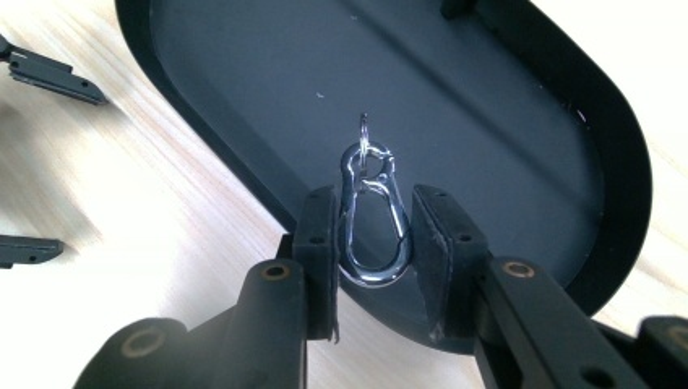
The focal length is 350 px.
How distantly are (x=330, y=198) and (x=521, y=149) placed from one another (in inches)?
5.40

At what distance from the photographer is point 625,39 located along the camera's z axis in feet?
0.619

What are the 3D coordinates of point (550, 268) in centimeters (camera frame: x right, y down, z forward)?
(10.9, 3.9, 18.3)

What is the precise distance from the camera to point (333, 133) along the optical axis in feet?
0.638

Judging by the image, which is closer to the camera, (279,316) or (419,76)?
(279,316)

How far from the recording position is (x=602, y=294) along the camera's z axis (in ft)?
0.515

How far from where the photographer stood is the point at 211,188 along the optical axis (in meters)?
0.195

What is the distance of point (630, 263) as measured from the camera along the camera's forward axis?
15.4 cm

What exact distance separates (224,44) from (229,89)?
1.07 inches

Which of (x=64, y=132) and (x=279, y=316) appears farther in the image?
(x=64, y=132)

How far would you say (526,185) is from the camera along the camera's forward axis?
187 mm

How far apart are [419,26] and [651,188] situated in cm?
13.8

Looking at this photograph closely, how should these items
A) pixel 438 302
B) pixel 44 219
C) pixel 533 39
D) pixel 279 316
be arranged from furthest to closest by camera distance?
pixel 44 219 → pixel 533 39 → pixel 438 302 → pixel 279 316

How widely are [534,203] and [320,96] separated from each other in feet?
0.423

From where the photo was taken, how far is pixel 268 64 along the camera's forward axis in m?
0.199

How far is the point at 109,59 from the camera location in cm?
20.4

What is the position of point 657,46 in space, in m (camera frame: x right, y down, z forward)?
(0.168, -0.079, 0.187)

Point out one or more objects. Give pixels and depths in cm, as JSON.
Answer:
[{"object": "silver carabiner clip", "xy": [374, 230], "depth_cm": 19.0}, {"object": "black oval tray", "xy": [520, 122], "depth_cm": 18.9}]
